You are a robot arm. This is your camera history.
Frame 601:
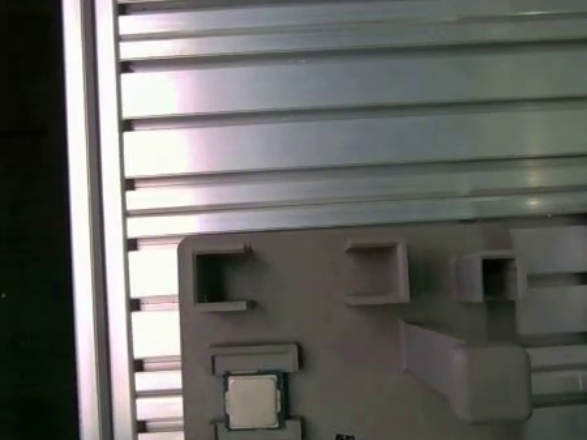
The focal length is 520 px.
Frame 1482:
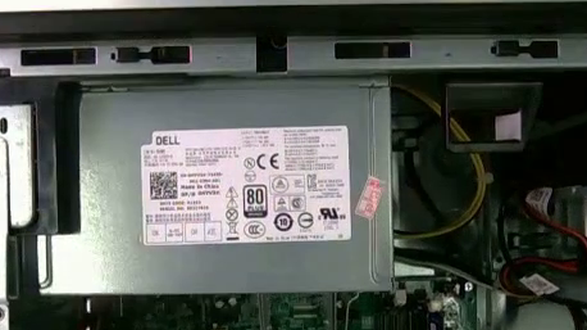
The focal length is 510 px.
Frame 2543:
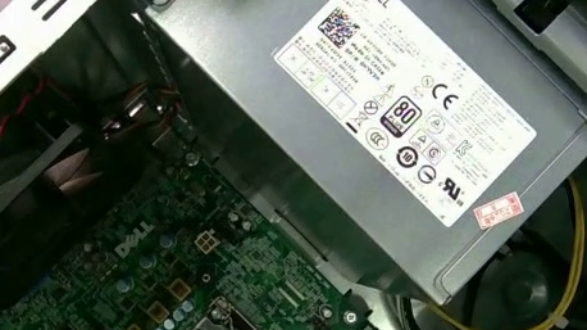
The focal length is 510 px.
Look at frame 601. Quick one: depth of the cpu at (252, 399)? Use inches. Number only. 12.5
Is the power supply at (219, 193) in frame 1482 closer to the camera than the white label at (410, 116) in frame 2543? No
